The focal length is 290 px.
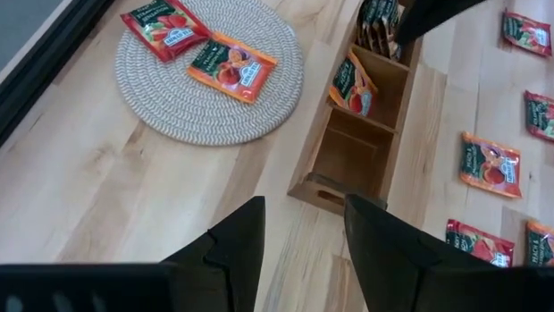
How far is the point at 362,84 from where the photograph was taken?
302mm

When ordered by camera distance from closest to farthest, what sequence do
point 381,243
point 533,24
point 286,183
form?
point 381,243 → point 286,183 → point 533,24

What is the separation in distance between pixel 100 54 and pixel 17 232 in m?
0.186

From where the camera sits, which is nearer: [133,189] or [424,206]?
[133,189]

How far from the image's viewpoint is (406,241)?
6.8cm

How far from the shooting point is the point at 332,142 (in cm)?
30.5

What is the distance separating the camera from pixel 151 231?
0.838ft

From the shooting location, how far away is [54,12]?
0.990 feet

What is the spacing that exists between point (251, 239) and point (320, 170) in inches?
8.70

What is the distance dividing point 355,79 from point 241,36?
0.139m

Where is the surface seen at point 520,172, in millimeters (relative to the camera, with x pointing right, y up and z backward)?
(288, -19, -334)

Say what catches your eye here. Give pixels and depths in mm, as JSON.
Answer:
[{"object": "round mat", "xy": [163, 97], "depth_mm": 293}]

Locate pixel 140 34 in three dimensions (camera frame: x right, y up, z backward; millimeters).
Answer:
(-144, 128, -307)

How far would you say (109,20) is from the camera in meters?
0.321

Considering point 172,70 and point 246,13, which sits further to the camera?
point 246,13

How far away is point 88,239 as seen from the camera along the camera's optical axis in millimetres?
246

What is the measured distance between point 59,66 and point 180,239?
21.3cm

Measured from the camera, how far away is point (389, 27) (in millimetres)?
292
